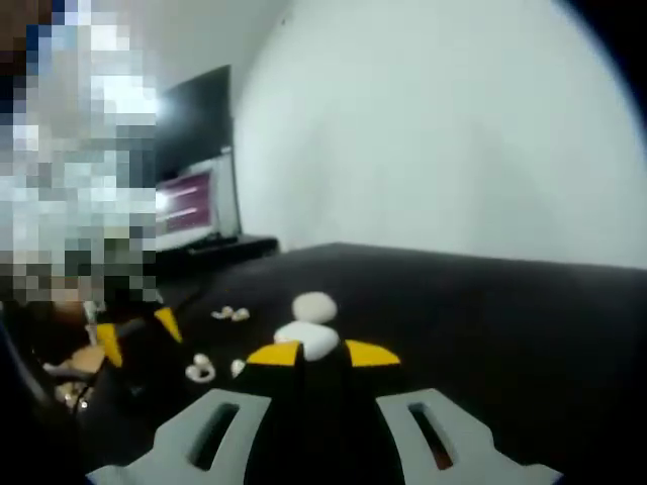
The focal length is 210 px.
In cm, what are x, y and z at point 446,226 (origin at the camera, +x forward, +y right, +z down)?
(46.9, 30.4, -4.4)

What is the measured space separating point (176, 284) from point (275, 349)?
533 mm

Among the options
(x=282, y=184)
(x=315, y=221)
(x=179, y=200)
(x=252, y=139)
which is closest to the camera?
(x=179, y=200)

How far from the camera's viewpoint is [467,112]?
331 millimetres

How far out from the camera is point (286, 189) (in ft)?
3.60

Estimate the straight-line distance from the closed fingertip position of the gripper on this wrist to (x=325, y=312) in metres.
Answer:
0.10

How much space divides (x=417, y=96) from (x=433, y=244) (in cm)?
39.9

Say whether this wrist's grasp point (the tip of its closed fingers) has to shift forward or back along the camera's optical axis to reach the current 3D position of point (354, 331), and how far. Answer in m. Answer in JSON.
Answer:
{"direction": "forward", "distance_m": 0.080}

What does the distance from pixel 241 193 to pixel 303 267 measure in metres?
1.60

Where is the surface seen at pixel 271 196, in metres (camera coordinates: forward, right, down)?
(1.270, -0.318, -0.296)

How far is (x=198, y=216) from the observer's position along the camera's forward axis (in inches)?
25.44

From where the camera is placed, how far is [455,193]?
42.7 centimetres

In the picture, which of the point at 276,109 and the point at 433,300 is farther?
the point at 276,109

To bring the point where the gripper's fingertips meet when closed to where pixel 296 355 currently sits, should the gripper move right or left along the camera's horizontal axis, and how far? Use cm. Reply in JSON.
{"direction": "left", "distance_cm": 2.2}

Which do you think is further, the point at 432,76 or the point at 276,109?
the point at 276,109

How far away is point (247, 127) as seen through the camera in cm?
144.3

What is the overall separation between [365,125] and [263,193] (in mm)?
941

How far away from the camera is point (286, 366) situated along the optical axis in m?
0.07

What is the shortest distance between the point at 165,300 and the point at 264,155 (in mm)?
1139

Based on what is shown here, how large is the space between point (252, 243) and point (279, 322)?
1.08m

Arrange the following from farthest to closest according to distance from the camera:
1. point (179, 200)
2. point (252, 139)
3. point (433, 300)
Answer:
1. point (252, 139)
2. point (179, 200)
3. point (433, 300)

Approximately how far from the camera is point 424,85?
15.52 inches

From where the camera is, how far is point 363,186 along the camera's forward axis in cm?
67.3

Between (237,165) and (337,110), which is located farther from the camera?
(237,165)

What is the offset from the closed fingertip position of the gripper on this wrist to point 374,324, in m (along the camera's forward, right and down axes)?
(0.088, 0.044, 0.031)

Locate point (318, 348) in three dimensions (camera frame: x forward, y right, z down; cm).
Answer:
(16.6, -0.4, 8.7)

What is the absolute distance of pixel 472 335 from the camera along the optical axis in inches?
5.97
